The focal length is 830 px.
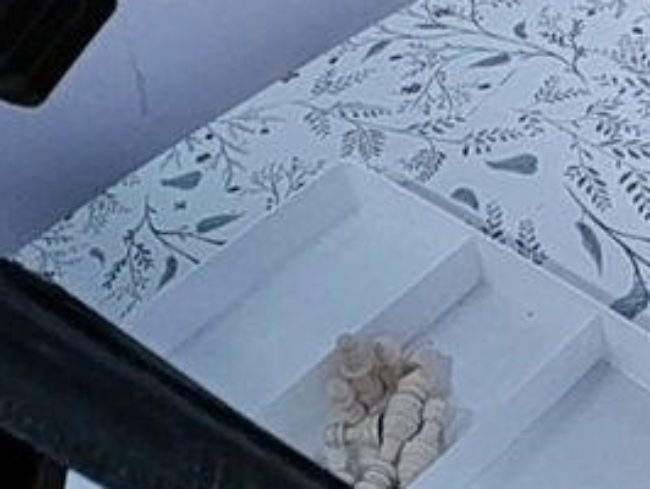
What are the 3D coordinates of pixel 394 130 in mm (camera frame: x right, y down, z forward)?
(45, -75, 543)

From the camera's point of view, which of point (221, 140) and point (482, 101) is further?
point (221, 140)

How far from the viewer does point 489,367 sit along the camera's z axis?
382 mm

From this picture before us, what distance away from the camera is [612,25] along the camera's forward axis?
57.0cm

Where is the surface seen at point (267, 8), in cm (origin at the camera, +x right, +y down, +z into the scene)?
(-4.6, -19.5, 67.1)

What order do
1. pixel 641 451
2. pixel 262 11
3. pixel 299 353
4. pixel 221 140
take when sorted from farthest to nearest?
pixel 262 11 > pixel 221 140 > pixel 299 353 > pixel 641 451

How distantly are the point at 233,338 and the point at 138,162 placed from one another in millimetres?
273

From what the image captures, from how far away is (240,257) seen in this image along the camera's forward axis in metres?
0.456

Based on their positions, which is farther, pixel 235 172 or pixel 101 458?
pixel 235 172

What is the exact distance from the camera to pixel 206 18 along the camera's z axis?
25.39 inches

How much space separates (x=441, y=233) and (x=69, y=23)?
13.28 inches

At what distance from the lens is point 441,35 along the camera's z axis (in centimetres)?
61.5

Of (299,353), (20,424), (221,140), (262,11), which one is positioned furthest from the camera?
(262,11)

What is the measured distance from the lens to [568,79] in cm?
53.3

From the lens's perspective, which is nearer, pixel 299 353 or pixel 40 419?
pixel 40 419

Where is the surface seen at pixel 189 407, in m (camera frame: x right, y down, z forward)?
(-0.013, 0.015, 0.077)

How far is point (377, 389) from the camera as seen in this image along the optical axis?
1.251 feet

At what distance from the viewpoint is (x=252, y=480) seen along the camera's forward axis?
7.5 cm

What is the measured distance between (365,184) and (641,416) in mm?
205

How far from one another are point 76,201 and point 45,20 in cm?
56.9

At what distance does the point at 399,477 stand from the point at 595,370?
0.103m

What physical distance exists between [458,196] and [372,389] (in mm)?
147

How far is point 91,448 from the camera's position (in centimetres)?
7.2
